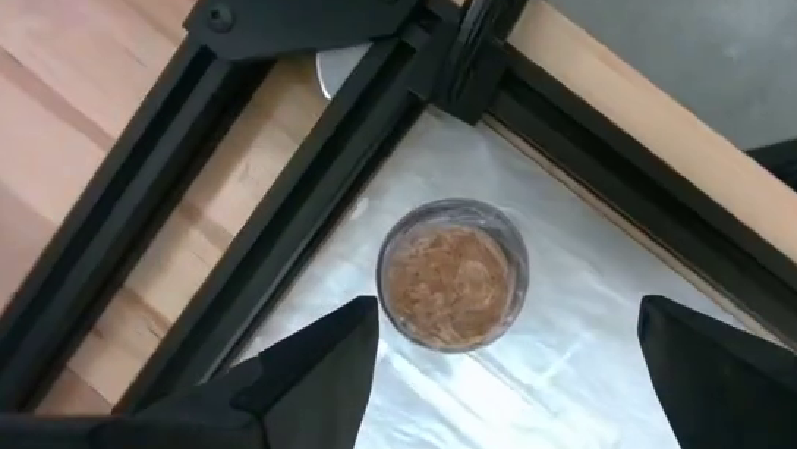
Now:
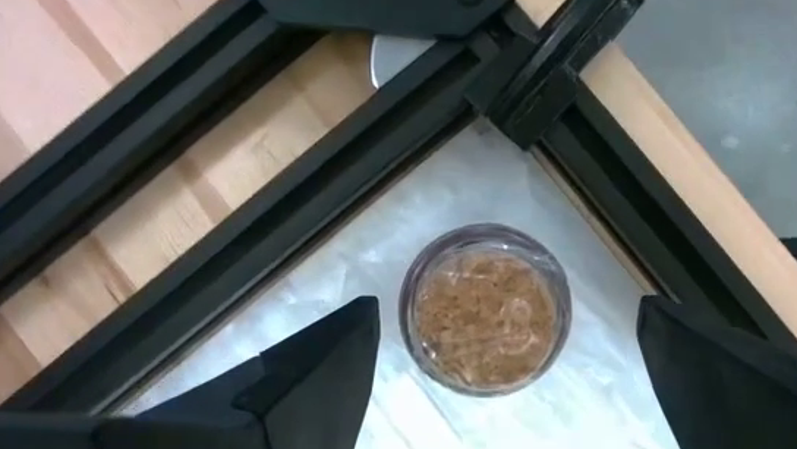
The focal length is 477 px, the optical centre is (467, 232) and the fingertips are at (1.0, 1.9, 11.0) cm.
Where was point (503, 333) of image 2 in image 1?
[466, 294]
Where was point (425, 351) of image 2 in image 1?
[404, 324]
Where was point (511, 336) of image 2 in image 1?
[473, 294]
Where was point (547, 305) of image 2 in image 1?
[498, 261]
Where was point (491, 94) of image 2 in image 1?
[429, 80]
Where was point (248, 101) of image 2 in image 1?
[225, 139]
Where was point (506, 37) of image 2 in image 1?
[434, 22]
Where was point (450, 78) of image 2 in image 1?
[394, 73]
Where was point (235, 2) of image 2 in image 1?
[187, 54]
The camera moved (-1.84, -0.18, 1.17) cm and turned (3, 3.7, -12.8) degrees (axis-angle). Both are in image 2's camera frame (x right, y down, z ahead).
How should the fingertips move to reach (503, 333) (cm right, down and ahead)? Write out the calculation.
In image 1: (466, 294)
Lens distortion: small
Corrected for the turn = (466, 294) rotated by (-3, -3.7, 12.8) degrees = (419, 314)
Parallax in x = 419 - 503 = -84 px
Pixels from centre = 419 - 467 = -48 px
Depth = (focal length * move right - pixels from centre * move ahead) / parallax = (477 * (-1.84) - (-48) * 1.17) / (-84) = (-877.68 - (-56.16)) / (-84) = -821.52 / (-84) = 9.8 cm
Right of the camera = (x - centre x) * depth / focal length = (503 - 467) * 9.8 / 477 = 0.7 cm
Down from the camera = (y - centre y) * depth / focal length = (333 - 232) * 9.8 / 477 = 2.1 cm
Offset = (right, down, depth) - fingertips = (0.7, 2.1, 9.8) - (1.0, 1.9, 11.0) = (-0.3, 0.2, -1.2) cm
If I closed now, would that point be between the fingertips? yes
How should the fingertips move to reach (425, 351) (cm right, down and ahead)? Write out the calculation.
In image 1: (404, 324)
Lens distortion: small
Corrected for the turn = (404, 324) rotated by (-3, -3.7, 12.8) degrees = (350, 331)
Parallax in x = 350 - 425 = -75 px
Pixels from centre = 350 - 467 = -117 px
Depth = (focal length * move right - pixels from centre * move ahead) / parallax = (477 * (-1.84) - (-117) * 1.17) / (-75) = (-877.68 - (-136.89)) / (-75) = -740.79 / (-75) = 9.9 cm
Right of the camera = (x - centre x) * depth / focal length = (425 - 467) * 9.9 / 477 = -0.9 cm
Down from the camera = (y - centre y) * depth / focal length = (351 - 232) * 9.9 / 477 = 2.5 cm
Offset = (right, down, depth) - fingertips = (-0.9, 2.5, 9.9) - (1.0, 1.9, 11.0) = (-1.9, 0.6, -1.1) cm
If I closed now, would that point be between the fingertips? yes
